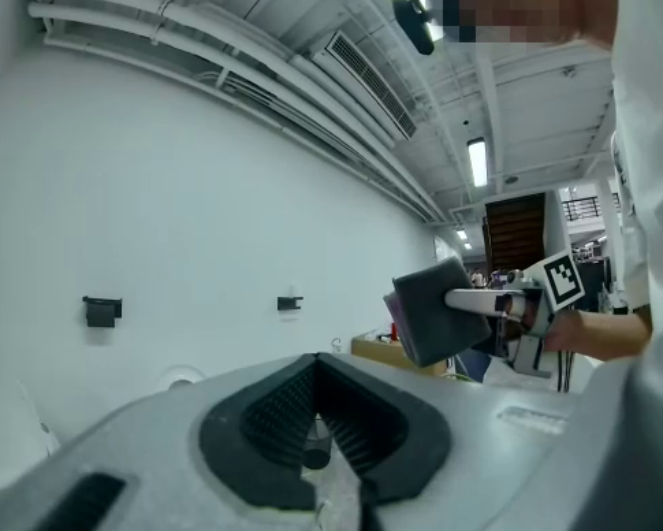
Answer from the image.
**Which is closer: pixel (x=372, y=122), the cloth near (x=440, y=312)?**
The cloth near (x=440, y=312)

**What's the depth to pixel (x=291, y=300)?**
1.47 m

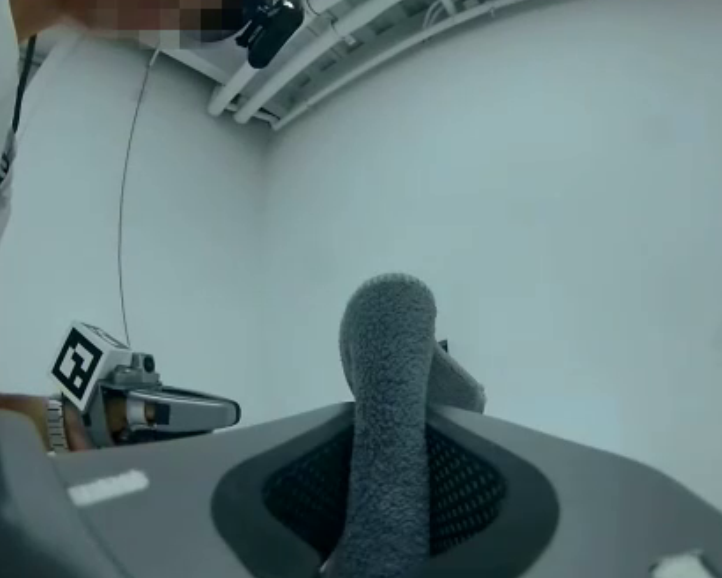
**Which is closer: pixel (x=166, y=402), pixel (x=270, y=171)?**
Pixel (x=166, y=402)

**What's the depth to pixel (x=342, y=284)?**
1.22 m

